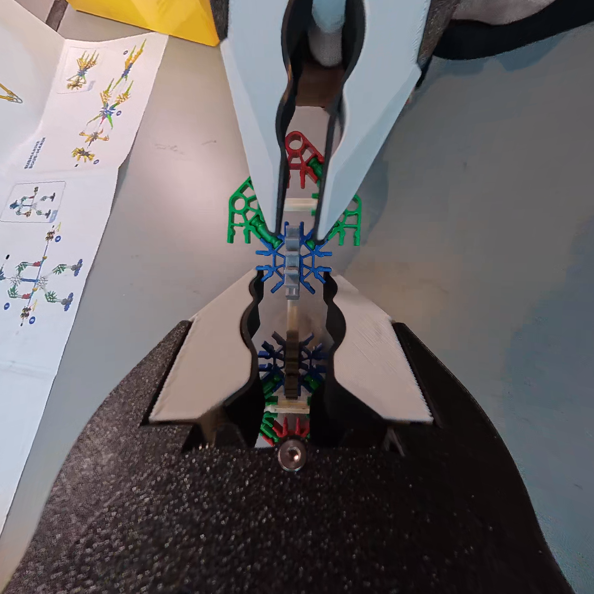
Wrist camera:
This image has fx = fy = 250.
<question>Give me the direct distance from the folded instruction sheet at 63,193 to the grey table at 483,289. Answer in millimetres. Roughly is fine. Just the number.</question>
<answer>370</answer>
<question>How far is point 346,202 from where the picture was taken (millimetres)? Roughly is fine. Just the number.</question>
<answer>97</answer>
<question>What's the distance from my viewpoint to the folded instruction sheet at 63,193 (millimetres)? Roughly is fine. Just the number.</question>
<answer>248</answer>
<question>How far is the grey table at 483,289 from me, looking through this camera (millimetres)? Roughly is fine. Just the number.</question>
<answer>147</answer>
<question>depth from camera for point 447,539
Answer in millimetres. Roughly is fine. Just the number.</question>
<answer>41</answer>
